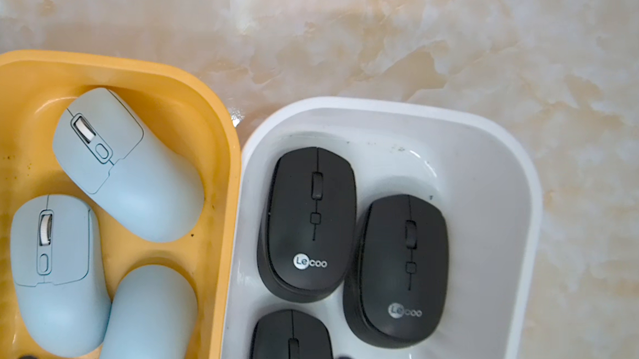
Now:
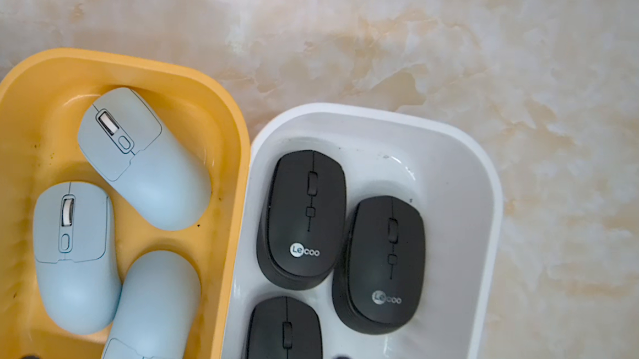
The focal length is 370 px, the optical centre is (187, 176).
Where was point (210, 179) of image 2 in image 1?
[202, 185]
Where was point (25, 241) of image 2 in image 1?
[6, 260]
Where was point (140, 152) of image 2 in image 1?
[120, 161]
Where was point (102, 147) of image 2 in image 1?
[78, 157]
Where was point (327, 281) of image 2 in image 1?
[337, 292]
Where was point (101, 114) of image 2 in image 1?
[76, 119]
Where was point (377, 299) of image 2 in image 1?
[394, 312]
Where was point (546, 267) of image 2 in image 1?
[588, 265]
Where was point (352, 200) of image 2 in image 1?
[363, 200]
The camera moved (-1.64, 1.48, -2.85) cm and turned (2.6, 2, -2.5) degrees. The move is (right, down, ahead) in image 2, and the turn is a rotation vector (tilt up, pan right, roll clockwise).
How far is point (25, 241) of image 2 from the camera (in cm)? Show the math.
In image 1: (6, 260)
Lens distortion: small
Corrected for the turn = (6, 260) rotated by (-2.6, -2, 2.5) degrees = (-16, 271)
Disparity in x = -16 - 25 = -41 px
Pixels from centre = -16 - 187 = -203 px
Depth = (focal length * move right - pixels from centre * move ahead) / disparity = (370 * (-1.64) - (-203) * (-2.85)) / (-41) = (-606.8 - 578.55) / (-41) = -1185.35 / (-41) = 28.9 cm
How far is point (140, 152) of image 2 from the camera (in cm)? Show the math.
In image 1: (120, 161)
Lens distortion: small
Corrected for the turn = (120, 161) rotated by (-2.6, -2, 2.5) degrees = (107, 175)
Disparity in x = 107 - 140 = -33 px
Pixels from centre = 107 - 187 = -80 px
Depth = (focal length * move right - pixels from centre * move ahead) / disparity = (370 * (-1.64) - (-80) * (-2.85)) / (-33) = (-606.8 - 228) / (-33) = -834.8 / (-33) = 25.3 cm
